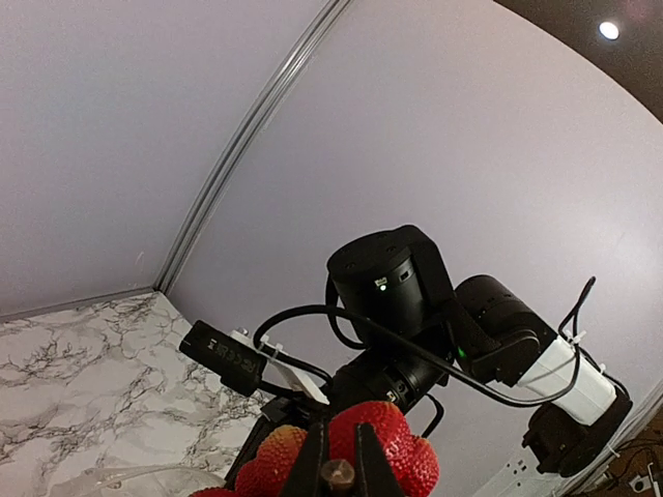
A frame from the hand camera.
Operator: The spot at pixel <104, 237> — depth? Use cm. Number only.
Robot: 53.7
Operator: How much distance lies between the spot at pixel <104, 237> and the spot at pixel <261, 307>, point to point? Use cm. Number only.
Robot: 34.8
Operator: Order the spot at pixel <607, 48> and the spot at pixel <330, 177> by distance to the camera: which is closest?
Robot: spot at pixel <330, 177>
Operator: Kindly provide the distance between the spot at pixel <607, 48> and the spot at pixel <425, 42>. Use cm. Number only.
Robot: 139.8
